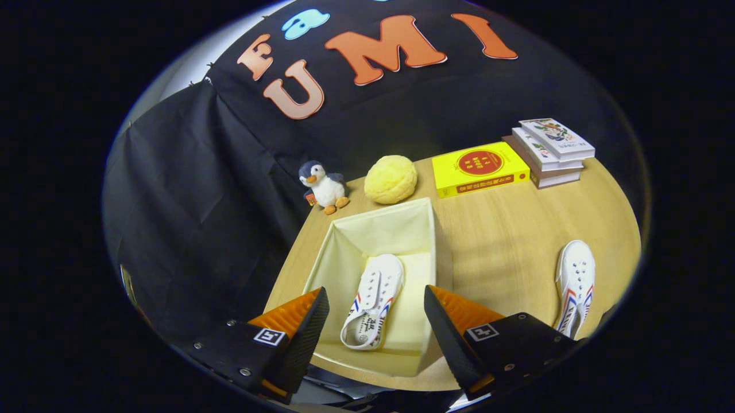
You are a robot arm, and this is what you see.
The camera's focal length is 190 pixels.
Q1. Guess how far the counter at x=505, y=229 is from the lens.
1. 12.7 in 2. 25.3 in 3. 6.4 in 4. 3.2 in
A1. 1

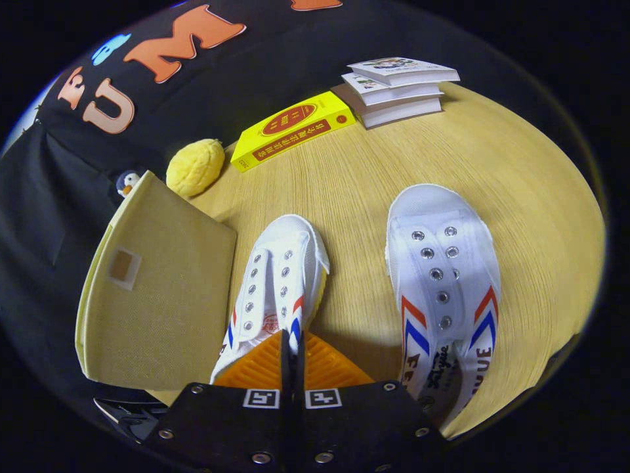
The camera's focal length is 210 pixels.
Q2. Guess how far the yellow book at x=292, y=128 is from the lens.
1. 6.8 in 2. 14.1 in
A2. 2

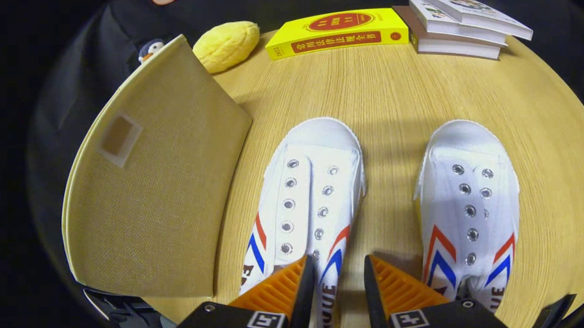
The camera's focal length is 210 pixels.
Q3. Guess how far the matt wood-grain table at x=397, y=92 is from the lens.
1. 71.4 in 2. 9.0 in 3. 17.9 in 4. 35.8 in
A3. 2

